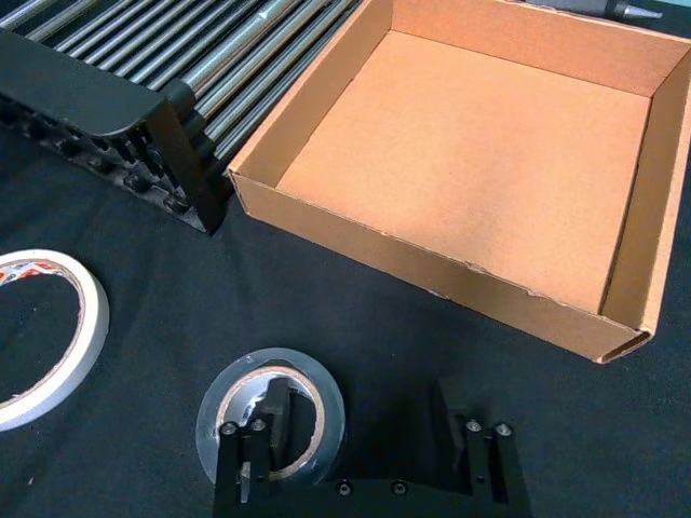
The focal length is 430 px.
From the camera's point of view, which is nearer: the point at 121,59 or the white tape @ 82,309?

the white tape @ 82,309

The point at 382,127 or the brown box @ 475,280, farther from camera?

the point at 382,127

What's the straight distance from the white tape @ 82,309 over to the brown box @ 475,280? No need to be exact.

19cm

Between the point at 516,63 and the point at 121,59, what's the distance? No need to be exact.

29cm

What's the distance to the point at 615,114 from the camera position? No need to be exact.

27cm

